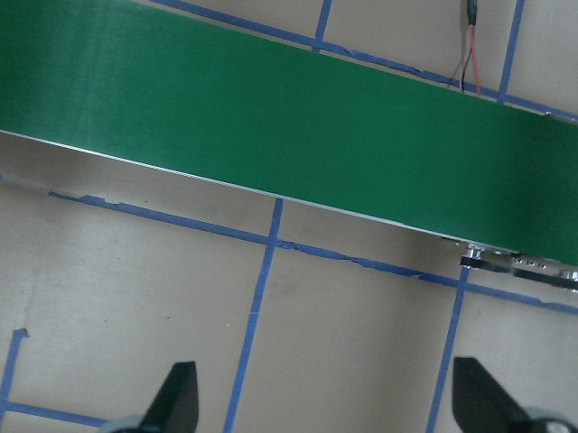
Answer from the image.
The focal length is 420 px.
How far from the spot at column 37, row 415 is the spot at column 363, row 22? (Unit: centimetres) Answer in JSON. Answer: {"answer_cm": 60.0}
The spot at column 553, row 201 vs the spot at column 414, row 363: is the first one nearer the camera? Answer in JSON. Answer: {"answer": true}
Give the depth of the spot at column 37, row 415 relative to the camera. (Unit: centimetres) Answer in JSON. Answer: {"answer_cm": 48.6}
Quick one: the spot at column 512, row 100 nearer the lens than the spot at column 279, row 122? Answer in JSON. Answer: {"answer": false}
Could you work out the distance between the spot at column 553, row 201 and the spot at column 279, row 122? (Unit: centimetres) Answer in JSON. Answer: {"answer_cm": 30.5}
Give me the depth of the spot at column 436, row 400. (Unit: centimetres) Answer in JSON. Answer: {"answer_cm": 52.6}
